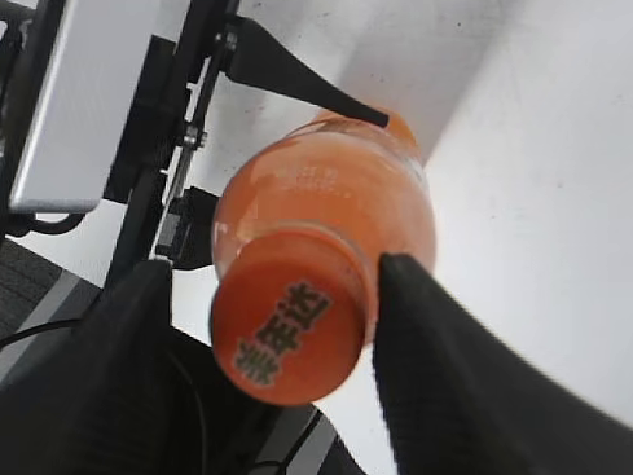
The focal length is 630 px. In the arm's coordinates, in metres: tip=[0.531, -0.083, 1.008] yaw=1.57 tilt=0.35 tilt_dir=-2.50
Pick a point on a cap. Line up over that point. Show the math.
Cap: pixel (290, 334)
Where the gripper would land: (275, 307)
Offset right in the image ≈ 0.004 m
Offset up in the image ≈ -0.001 m
Image right, in the arm's axes = (cos(yaw), sin(yaw)) = (cos(1.57), sin(1.57)) = (0.001, 1.000)
Image up, in the arm's axes = (-sin(yaw), cos(yaw)) = (-1.000, 0.001)
Move = offset right × image right + offset up × image up = 0.004 × (0.001, 1.000) + (-0.001) × (-1.000, 0.001) = (0.001, 0.004) m
Goal = tip + move = (0.531, -0.083) + (0.001, 0.004) = (0.532, -0.079) m
Distance to move = √(0.001² + 0.004²) = 0.004 m
Lined up before moving (within 0.02 m)? 0.004 < 0.02, so yes
